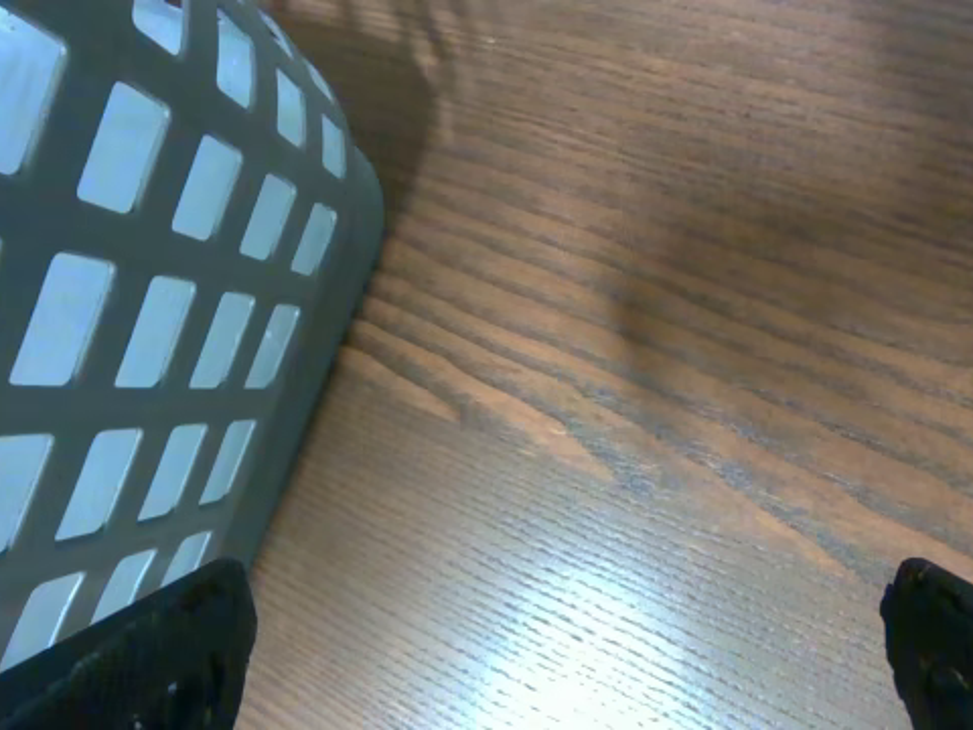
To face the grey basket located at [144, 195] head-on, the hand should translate 8 centimetres left and 5 centimetres up.
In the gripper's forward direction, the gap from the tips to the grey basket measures 6 centimetres.
